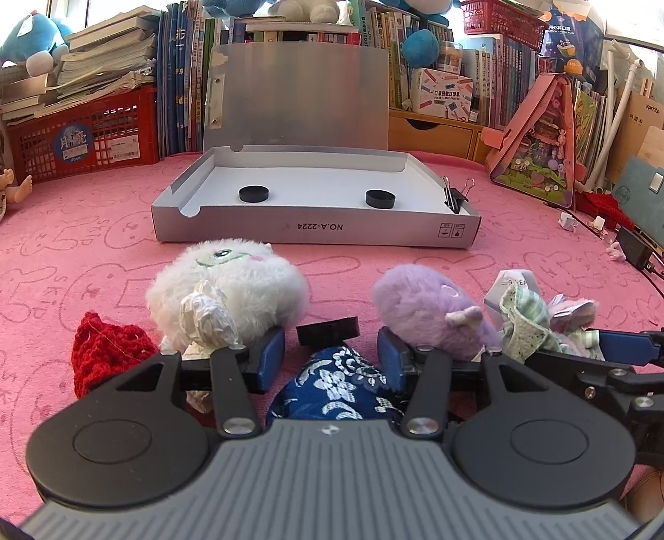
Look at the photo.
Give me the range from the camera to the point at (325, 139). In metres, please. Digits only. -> 0.513
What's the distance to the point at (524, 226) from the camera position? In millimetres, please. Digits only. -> 364
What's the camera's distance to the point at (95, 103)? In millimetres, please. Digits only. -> 384
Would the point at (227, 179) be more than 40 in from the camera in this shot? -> No.
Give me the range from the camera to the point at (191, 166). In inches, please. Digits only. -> 13.3
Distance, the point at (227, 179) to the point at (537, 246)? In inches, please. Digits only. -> 16.0
